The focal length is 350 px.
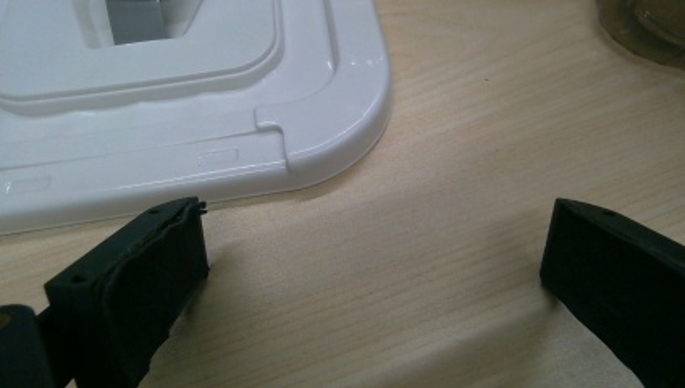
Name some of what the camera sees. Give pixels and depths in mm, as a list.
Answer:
- white lid (194, 113): 115 mm

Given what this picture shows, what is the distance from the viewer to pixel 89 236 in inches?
4.08

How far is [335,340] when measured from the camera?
0.300 feet

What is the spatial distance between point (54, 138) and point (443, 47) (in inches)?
5.47

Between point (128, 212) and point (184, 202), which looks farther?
point (128, 212)

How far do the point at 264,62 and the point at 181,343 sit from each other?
0.090 metres

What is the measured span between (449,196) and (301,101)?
5.5 centimetres

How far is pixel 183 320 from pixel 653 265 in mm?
105

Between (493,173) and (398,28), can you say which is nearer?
(493,173)

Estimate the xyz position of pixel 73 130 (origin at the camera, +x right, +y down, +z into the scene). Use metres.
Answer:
(-0.088, -0.021, 0.113)

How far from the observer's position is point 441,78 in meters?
0.130

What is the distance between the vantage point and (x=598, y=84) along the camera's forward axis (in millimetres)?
129

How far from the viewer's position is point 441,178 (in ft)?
0.367

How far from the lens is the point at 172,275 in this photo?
2.83 inches

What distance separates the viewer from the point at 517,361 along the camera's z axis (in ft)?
0.293

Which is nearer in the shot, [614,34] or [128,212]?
[128,212]

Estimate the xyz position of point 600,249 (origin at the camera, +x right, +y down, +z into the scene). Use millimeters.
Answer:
(53, 11, 71)

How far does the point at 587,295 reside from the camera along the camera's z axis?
7.5 centimetres
